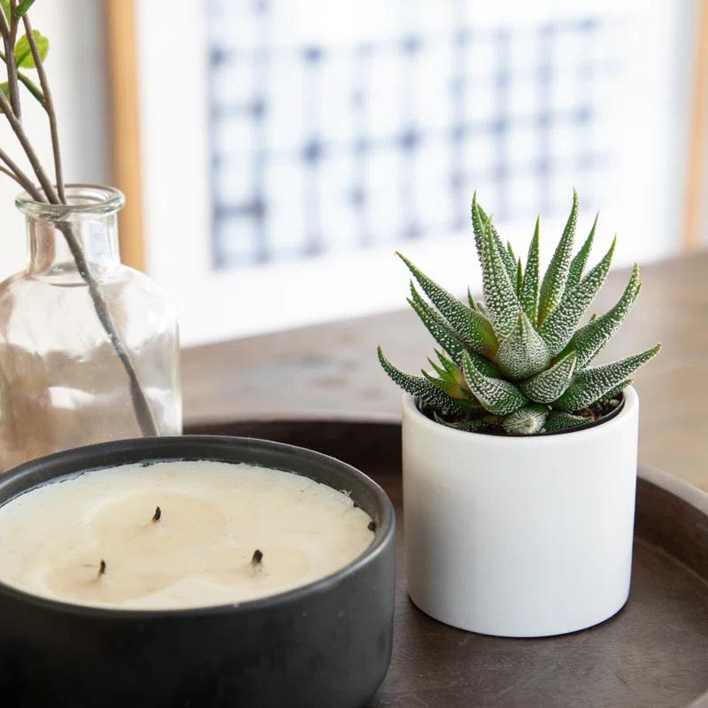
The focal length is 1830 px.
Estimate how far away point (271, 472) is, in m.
0.627
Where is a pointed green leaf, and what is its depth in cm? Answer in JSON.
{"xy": [557, 267], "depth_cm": 63.2}
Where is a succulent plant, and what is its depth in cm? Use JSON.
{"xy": [519, 340], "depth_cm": 60.9}
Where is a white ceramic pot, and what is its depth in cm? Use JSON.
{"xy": [519, 524], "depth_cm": 62.0}
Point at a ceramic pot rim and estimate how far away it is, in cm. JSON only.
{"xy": [522, 439], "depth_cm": 61.2}
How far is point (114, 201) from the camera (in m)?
0.679
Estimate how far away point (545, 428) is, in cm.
62.6
